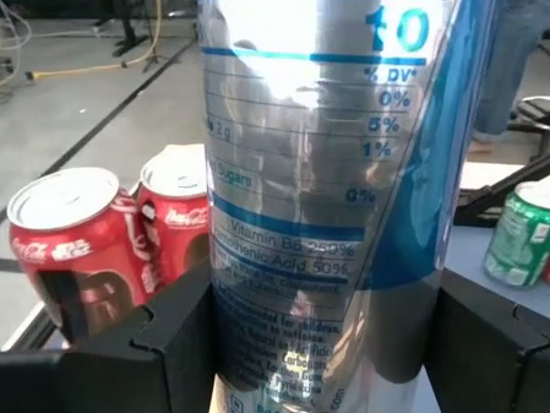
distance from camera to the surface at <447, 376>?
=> Its depth is about 3.2 inches.
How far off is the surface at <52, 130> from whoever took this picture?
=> 105.5 inches.
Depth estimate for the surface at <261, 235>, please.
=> About 2.8 inches from the camera.
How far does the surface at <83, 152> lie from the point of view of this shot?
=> Roughly 93.1 inches from the viewpoint.
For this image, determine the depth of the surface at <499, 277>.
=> Maybe 19.2 inches.
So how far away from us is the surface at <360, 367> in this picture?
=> I'd estimate 3.0 inches.
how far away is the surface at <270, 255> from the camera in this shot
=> The depth is 2.8 inches.
